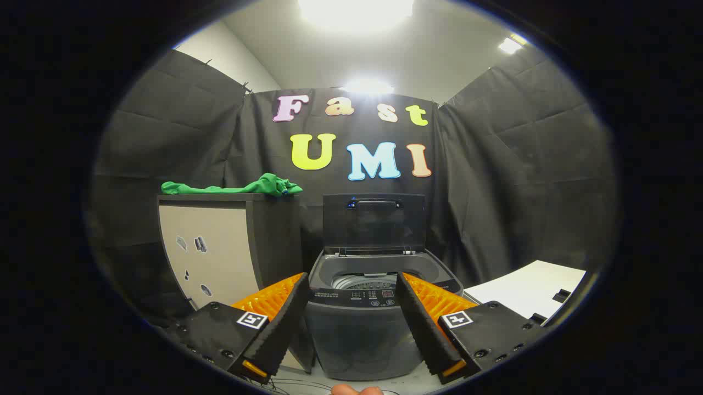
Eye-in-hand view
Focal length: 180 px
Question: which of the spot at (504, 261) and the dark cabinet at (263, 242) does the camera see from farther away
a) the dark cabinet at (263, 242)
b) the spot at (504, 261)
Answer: b)

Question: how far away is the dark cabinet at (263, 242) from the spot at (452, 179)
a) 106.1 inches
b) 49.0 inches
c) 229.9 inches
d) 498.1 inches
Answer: b)

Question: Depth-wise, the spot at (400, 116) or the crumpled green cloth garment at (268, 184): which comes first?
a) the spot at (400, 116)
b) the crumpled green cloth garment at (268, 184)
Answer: b)

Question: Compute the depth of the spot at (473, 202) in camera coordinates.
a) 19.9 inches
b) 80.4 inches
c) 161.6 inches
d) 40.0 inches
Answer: d)

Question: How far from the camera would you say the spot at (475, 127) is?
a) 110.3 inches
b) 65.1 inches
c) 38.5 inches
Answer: c)

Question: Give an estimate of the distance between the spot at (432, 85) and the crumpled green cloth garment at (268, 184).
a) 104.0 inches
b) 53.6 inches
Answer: a)

